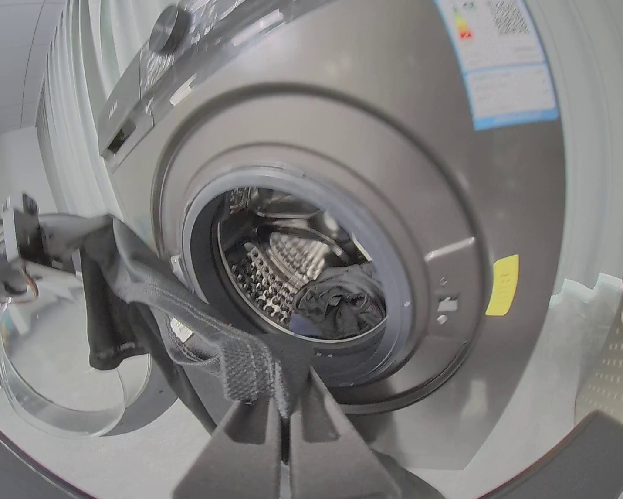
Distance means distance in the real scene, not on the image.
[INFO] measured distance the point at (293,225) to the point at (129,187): 38.8 cm
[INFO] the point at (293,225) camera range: 58.1 cm
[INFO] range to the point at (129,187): 31.2 cm
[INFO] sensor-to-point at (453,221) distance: 16.3 cm
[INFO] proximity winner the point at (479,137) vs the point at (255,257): the point at (479,137)
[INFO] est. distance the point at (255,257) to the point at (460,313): 53.8 cm
